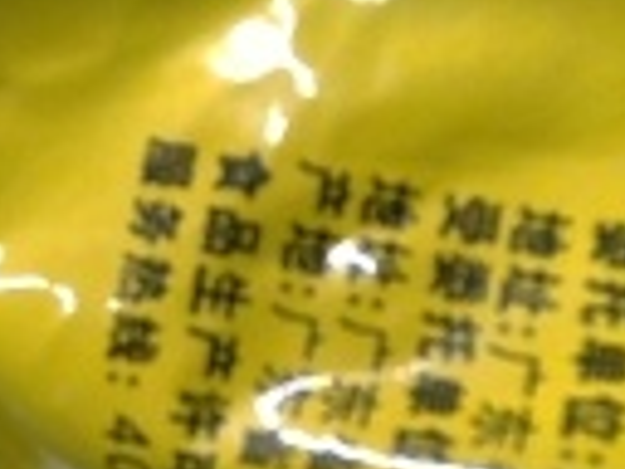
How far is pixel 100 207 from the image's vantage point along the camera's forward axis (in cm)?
6.1

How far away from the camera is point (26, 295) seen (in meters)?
0.061

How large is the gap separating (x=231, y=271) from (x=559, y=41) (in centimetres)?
2.1

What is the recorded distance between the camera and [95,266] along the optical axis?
0.060m

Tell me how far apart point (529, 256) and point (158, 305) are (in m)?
0.020

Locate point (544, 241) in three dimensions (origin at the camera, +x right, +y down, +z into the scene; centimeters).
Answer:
(1.2, 0.1, 5.8)

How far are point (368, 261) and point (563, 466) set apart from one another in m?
0.015

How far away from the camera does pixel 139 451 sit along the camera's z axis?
5.8cm

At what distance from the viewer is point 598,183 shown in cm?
5.8

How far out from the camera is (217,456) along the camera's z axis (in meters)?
0.058

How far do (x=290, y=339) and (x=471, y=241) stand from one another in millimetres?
11

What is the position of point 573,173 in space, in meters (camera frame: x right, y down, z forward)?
(0.014, -0.003, 0.059)

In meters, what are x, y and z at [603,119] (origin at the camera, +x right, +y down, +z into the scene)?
(0.015, -0.006, 0.059)

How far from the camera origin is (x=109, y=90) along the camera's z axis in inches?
2.46

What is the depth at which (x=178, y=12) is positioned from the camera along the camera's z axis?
0.203 feet

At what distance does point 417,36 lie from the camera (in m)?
0.060
